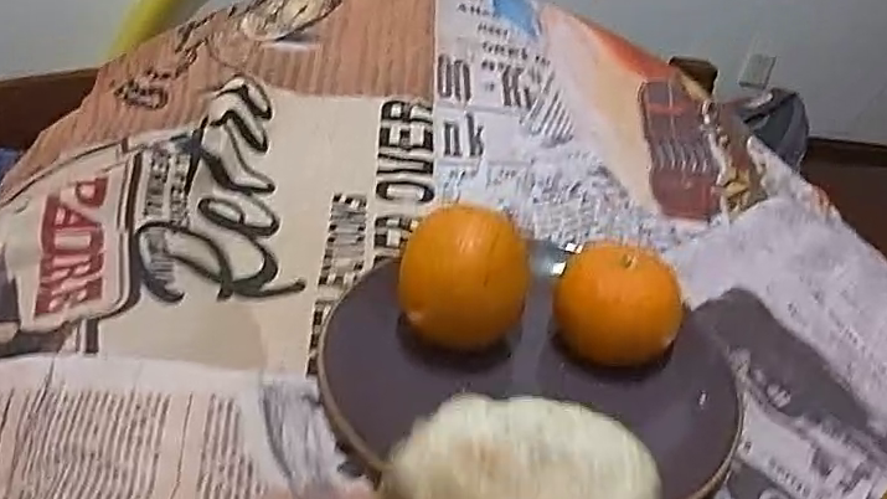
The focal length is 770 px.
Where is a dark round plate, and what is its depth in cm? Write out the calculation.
Location: (385, 380)
Opposite edges: (318, 348), (739, 410)
Apparent size = sqrt((739 - 318)^2 + (410 - 348)^2) = 426 px
Physical size ≈ 19.4 cm
Distance from the camera = focal length * physical size / apparent size = 770 * 19.4 / 426 = 35.1 cm
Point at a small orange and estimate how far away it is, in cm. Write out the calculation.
Location: (460, 284)
Opposite edges: (454, 349), (472, 206)
Apparent size = sqrt((472 - 454)^2 + (349 - 206)^2) = 144 px
Physical size ≈ 6.5 cm
Distance from the camera = focal length * physical size / apparent size = 770 * 6.5 / 144 = 34.8 cm
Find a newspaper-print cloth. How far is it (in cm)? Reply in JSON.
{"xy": [53, 481], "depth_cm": 25.8}
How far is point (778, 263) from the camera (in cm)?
48.6
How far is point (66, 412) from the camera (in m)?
0.278
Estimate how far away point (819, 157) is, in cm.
208.7
